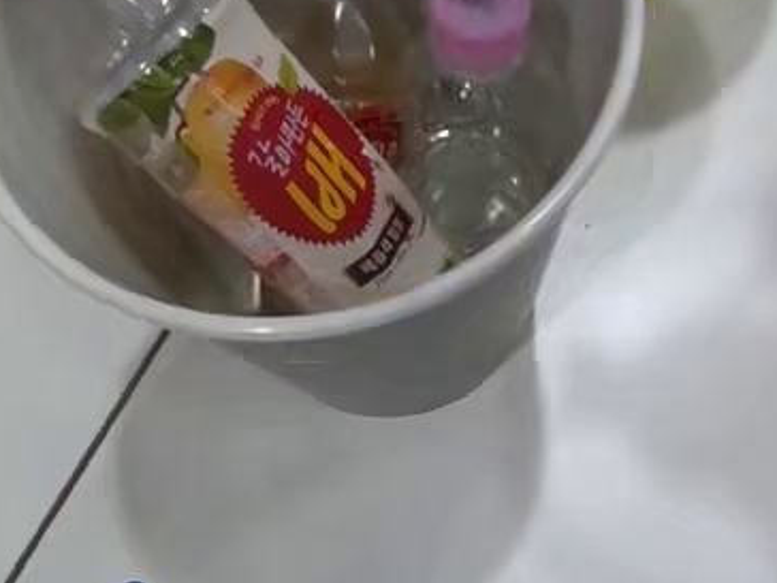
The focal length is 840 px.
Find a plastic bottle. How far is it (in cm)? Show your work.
Pixel: (487, 127)
Opposite edges: (408, 125), (556, 72)
Size in pixels = √((556 − 408)² + (125 − 72)²) = 157 px
Real size ≈ 5.9 cm
Distance from the camera = focal length × real size ÷ size in pixels = 840 × 5.9 ÷ 157 = 31.6 cm
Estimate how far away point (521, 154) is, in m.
0.313
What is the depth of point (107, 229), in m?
0.280
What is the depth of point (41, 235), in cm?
22.1
